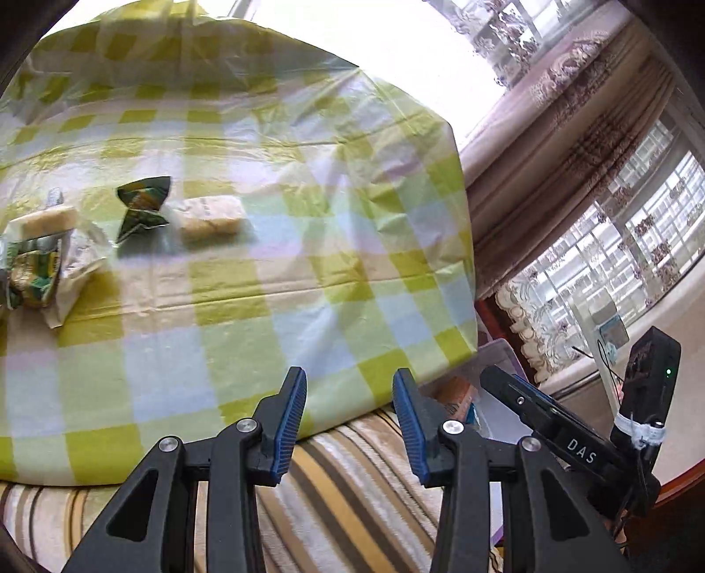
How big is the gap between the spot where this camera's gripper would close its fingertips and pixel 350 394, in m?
0.08

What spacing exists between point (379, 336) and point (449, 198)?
22.8cm

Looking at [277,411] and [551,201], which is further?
[551,201]

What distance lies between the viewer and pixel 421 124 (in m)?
0.34

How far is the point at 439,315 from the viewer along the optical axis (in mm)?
313

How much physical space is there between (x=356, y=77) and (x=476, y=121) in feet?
2.51

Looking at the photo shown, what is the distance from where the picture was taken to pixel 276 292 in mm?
215

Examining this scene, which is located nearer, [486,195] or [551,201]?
[486,195]

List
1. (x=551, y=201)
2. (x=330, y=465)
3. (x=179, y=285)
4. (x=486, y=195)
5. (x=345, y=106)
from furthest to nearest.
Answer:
(x=551, y=201), (x=486, y=195), (x=345, y=106), (x=179, y=285), (x=330, y=465)

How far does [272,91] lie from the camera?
37.7cm

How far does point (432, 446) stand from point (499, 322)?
1895mm

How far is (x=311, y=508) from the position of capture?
110 millimetres

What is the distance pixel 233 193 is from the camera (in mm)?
248

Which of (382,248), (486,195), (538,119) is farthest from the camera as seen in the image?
(486,195)

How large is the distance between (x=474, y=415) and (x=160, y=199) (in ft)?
1.70

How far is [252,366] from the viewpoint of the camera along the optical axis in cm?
17.3

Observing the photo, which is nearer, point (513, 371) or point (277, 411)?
point (277, 411)

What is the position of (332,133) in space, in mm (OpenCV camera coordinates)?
(-23, -278, 377)

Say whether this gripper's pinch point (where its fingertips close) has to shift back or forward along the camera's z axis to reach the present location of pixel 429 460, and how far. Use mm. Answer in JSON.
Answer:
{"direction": "back", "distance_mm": 68}

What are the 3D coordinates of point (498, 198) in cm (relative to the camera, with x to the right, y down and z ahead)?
(69.0, -48.4, 103.2)

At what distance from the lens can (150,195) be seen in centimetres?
16.0

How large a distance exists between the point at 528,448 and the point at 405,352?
0.636 ft

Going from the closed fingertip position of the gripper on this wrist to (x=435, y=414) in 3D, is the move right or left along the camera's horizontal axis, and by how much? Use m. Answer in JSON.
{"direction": "right", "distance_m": 0.029}

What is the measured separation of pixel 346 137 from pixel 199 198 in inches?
11.07

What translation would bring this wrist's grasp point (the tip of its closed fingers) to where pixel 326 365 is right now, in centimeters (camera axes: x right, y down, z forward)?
(-1.5, 1.1, 7.2)

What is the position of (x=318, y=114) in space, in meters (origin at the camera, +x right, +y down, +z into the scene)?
(-0.048, -0.324, 0.380)

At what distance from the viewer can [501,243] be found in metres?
1.42
